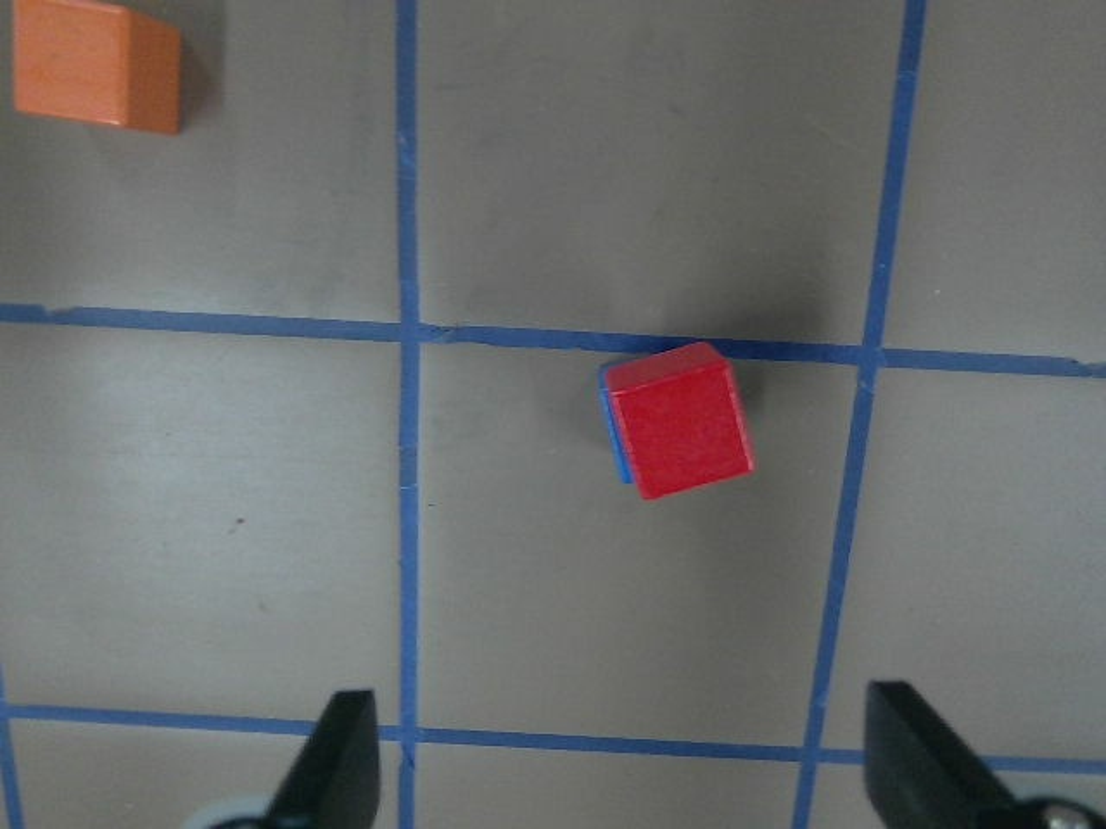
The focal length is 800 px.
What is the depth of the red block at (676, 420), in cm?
32.4
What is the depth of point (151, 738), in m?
0.478
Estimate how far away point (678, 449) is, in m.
0.328
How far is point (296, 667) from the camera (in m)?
0.464
